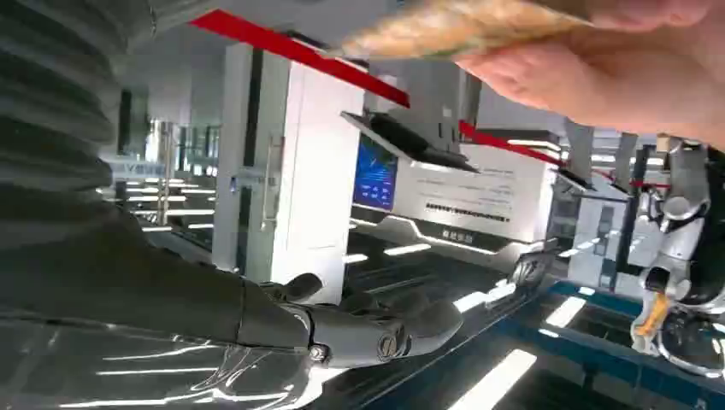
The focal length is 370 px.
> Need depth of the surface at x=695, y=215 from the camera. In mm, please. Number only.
1293
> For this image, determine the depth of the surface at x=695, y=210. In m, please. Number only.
1.28
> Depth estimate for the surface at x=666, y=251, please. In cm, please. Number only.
133
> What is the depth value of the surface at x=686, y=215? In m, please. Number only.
1.29
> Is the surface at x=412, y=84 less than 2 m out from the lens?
Yes.
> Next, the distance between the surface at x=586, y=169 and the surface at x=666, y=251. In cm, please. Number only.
183
